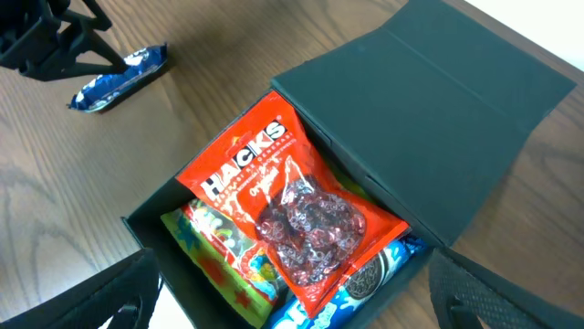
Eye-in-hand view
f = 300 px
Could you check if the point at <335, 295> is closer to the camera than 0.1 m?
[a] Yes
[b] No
[b]
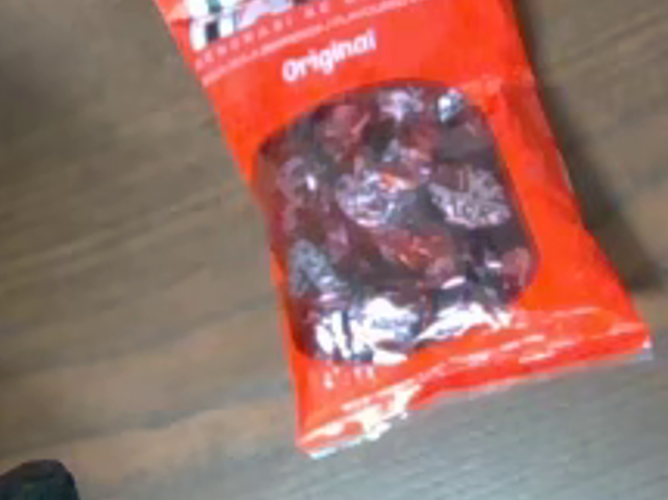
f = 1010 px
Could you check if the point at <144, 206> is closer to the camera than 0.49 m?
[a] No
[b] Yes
[b]
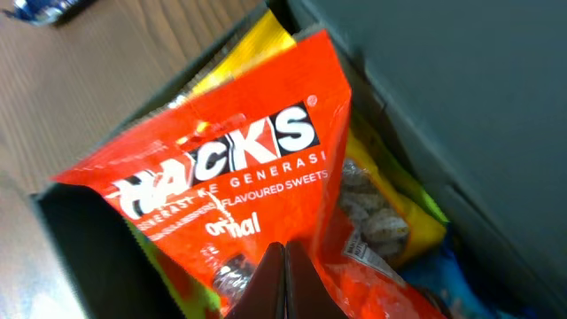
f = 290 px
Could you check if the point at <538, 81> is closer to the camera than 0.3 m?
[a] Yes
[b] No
[a]
